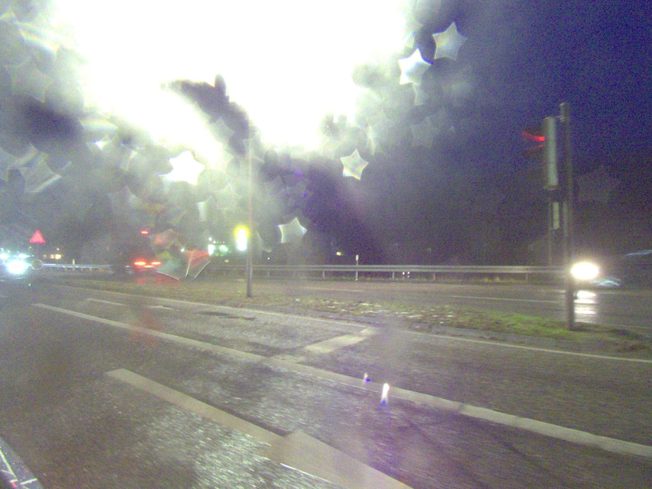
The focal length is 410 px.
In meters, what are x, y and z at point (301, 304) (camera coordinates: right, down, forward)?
(-0.62, 1.45, 10.05)

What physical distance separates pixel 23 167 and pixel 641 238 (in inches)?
1391

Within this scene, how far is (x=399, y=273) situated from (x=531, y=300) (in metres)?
12.4

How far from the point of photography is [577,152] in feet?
21.3

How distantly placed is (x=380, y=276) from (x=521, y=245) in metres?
9.31

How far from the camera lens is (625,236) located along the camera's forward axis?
2063 centimetres

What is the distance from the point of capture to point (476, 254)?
2547 centimetres

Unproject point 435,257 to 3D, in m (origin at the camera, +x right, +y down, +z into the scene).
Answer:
(6.13, 0.73, 22.92)

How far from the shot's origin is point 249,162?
38.9 feet

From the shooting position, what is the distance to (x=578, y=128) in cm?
659

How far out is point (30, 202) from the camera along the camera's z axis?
24.8m

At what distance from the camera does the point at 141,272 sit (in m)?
26.4

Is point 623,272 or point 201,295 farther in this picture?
point 623,272

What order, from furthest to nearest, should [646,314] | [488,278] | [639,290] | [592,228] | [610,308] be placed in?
[592,228] → [488,278] → [639,290] → [610,308] → [646,314]

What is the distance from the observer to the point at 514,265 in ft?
72.6

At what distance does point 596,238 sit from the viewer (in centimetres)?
2402

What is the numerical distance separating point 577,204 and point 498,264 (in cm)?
1626

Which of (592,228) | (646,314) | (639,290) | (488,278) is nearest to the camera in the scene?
(646,314)

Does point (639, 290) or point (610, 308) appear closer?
point (610, 308)

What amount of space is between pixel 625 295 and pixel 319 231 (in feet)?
143

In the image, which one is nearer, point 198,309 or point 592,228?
point 198,309

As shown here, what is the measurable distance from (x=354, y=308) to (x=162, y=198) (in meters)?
26.4

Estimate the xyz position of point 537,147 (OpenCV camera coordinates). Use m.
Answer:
(3.52, -1.57, 6.85)
